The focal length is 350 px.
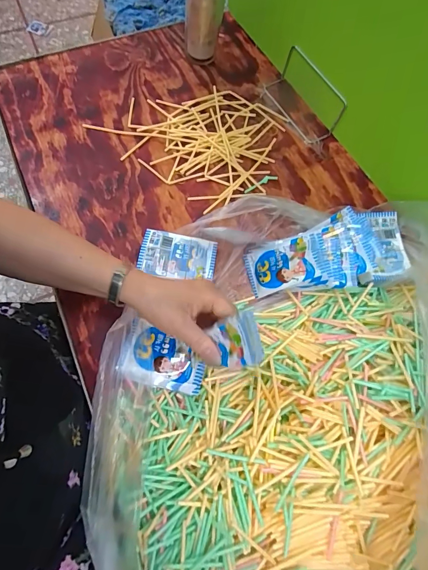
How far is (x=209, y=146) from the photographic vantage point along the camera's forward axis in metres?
0.550

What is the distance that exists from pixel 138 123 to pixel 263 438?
1.663 ft

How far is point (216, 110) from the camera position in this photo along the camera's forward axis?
1.908ft

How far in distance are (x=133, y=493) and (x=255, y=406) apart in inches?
6.26

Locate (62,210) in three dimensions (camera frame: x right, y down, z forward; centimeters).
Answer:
(-23.0, -11.5, 51.0)

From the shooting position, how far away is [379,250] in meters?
0.508

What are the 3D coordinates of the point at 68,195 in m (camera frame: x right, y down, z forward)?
(-0.229, -0.141, 0.522)

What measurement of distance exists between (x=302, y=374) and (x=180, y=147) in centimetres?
38.4

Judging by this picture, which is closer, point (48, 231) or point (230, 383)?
point (48, 231)

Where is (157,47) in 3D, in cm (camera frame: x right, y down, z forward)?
(-11.0, -46.5, 62.6)

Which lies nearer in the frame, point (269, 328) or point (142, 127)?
point (269, 328)

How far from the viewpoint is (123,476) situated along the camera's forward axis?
406mm

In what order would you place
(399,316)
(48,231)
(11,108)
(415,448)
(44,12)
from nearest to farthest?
(48,231), (415,448), (399,316), (11,108), (44,12)

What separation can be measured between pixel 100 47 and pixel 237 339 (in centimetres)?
62.8

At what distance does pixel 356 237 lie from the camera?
0.493 metres

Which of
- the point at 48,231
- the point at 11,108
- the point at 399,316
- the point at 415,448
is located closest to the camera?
the point at 48,231

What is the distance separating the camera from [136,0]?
873mm

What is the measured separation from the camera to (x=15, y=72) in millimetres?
579

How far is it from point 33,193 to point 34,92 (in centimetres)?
20.9

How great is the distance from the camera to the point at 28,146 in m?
0.541

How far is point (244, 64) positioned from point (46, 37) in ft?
4.391

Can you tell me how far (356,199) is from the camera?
0.572m

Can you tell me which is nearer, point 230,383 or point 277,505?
point 277,505
